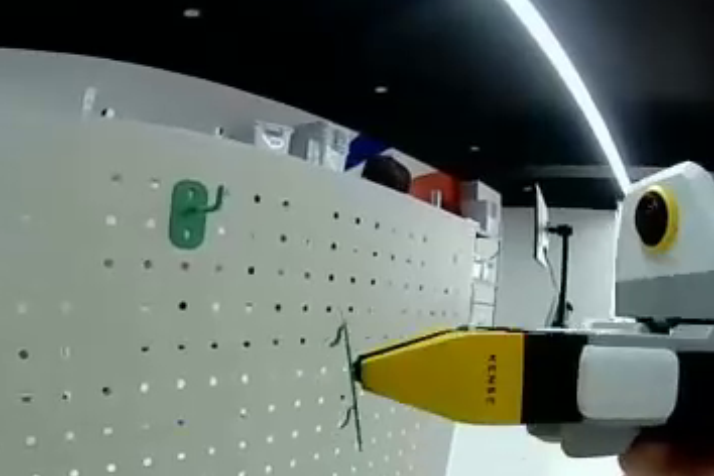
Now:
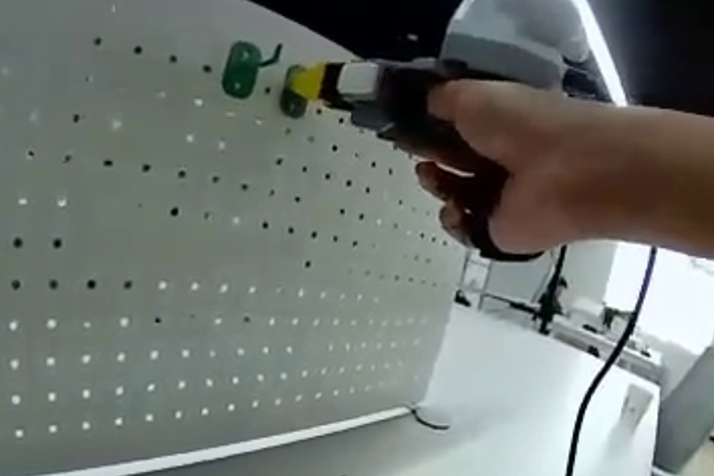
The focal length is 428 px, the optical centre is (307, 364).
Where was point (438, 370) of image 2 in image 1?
[455, 446]
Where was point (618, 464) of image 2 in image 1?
out of view
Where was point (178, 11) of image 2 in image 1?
[105, 160]
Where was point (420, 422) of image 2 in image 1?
out of view
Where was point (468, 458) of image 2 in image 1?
out of view
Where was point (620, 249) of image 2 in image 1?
hidden
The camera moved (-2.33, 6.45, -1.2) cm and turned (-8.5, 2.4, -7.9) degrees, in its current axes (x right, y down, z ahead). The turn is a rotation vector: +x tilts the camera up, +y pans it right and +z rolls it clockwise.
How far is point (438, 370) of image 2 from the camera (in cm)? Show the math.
Match in image 1: (455, 446)
Lens distortion: too large to triangulate
Estimated depth ≈ 80.9 cm
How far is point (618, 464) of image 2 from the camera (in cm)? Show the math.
Match in image 1: out of view, so can't triangulate
Estimated depth ≈ 53.8 cm
